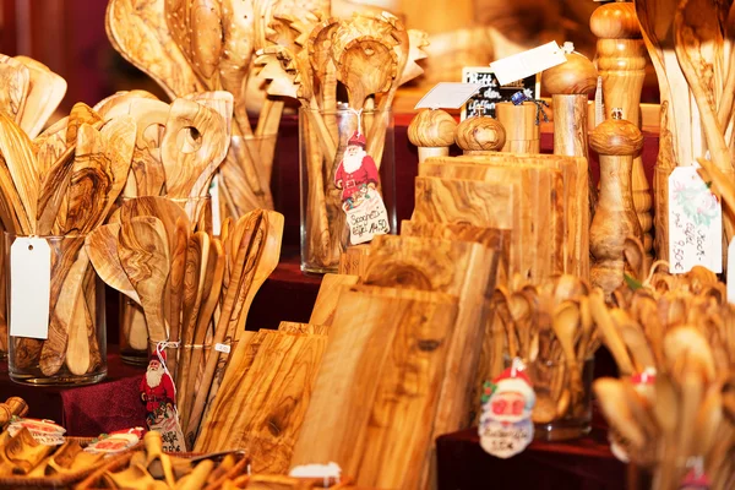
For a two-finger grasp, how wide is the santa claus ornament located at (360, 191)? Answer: 0.05 meters
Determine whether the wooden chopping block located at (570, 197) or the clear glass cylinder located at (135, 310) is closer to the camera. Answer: The wooden chopping block
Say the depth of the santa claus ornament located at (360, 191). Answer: 2.22 meters
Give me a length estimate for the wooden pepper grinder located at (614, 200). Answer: 0.21 meters
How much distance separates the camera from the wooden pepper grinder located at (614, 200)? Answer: 2.06 meters
